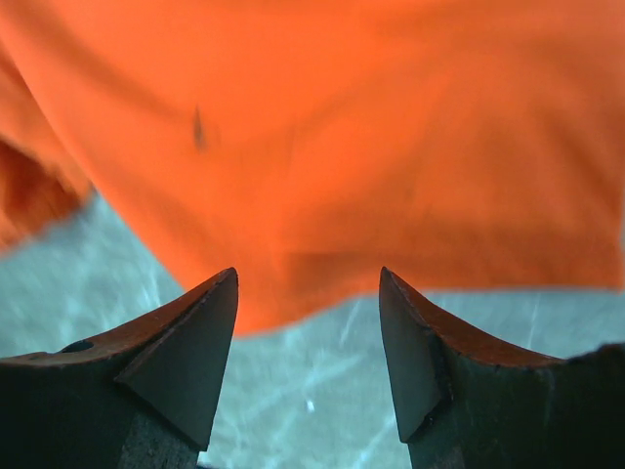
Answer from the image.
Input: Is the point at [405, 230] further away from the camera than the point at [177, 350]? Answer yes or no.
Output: yes
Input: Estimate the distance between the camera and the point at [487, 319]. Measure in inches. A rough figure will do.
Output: 8 inches
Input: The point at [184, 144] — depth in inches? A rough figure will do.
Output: 7 inches
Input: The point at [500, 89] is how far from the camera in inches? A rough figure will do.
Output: 6 inches
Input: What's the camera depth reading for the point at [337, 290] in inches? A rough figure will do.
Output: 8 inches
